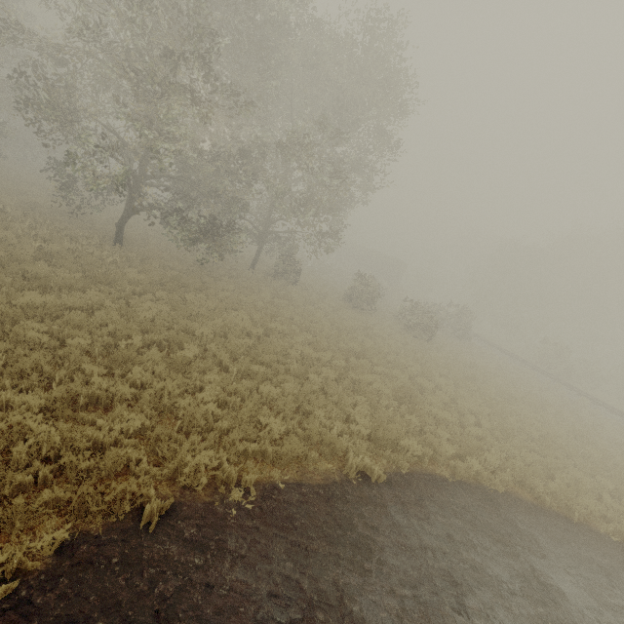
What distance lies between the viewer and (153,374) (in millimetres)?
7727

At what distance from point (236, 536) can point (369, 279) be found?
22664mm

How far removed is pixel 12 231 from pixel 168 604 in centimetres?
1538

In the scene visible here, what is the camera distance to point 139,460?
5.64 m

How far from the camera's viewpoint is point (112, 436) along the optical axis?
5.58 metres

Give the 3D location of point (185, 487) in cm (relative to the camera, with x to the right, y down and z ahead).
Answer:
(-226, 315, 558)

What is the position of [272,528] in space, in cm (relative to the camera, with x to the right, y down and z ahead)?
(-69, 381, 547)

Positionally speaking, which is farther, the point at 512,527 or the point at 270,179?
the point at 270,179

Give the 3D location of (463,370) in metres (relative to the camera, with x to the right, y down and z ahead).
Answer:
(9.35, 3.64, 19.25)

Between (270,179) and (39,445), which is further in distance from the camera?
(270,179)

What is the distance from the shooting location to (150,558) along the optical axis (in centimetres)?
439

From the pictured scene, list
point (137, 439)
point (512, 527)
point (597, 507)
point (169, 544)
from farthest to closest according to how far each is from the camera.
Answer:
point (597, 507)
point (512, 527)
point (137, 439)
point (169, 544)

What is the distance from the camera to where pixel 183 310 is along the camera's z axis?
37.8 feet

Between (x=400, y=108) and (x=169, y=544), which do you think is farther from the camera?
(x=400, y=108)

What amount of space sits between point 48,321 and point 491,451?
13.9m

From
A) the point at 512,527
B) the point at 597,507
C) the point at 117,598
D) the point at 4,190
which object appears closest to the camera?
the point at 117,598

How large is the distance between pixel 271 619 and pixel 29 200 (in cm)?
2476

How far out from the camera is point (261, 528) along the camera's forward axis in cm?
540

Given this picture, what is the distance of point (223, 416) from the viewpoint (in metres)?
7.42

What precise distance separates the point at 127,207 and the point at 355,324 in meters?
14.6

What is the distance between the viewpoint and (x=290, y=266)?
24.0m

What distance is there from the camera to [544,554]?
24.3ft
